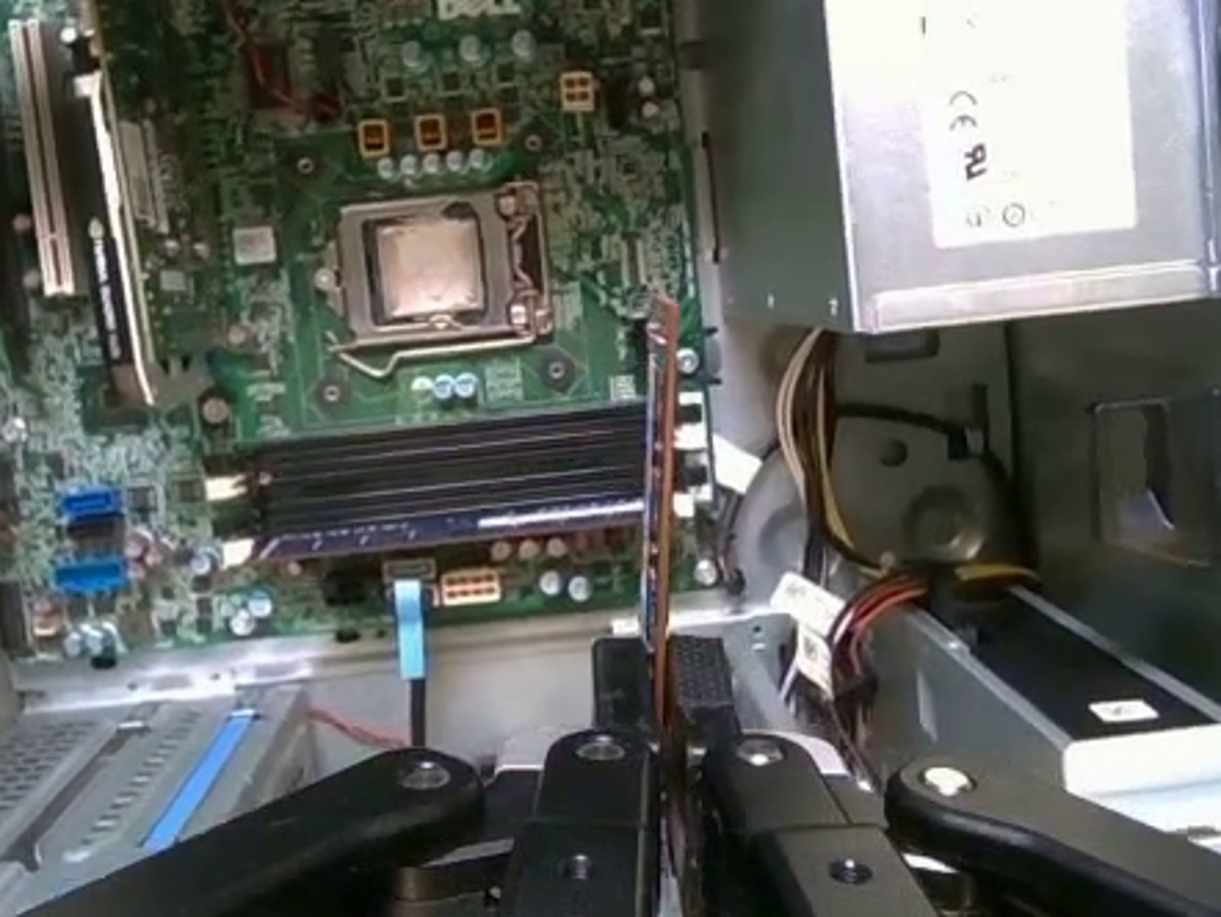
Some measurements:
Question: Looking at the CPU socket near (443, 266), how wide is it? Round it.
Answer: approx. 5 centimeters

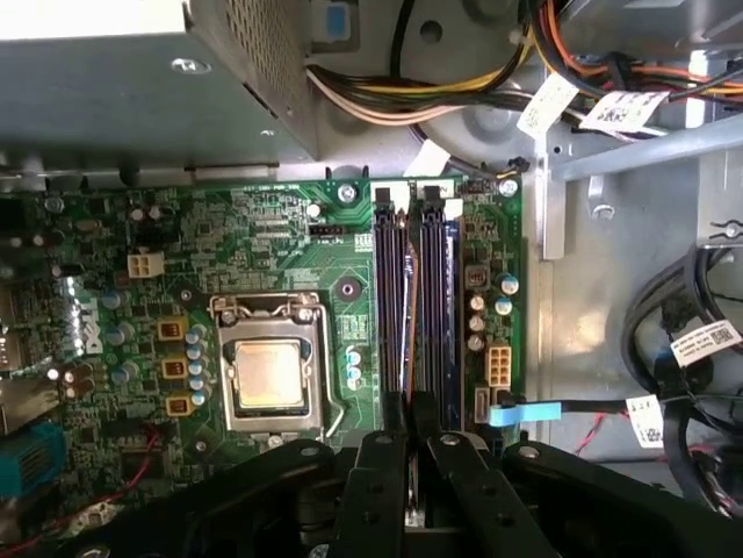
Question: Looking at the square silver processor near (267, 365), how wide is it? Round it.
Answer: approx. 3 centimeters

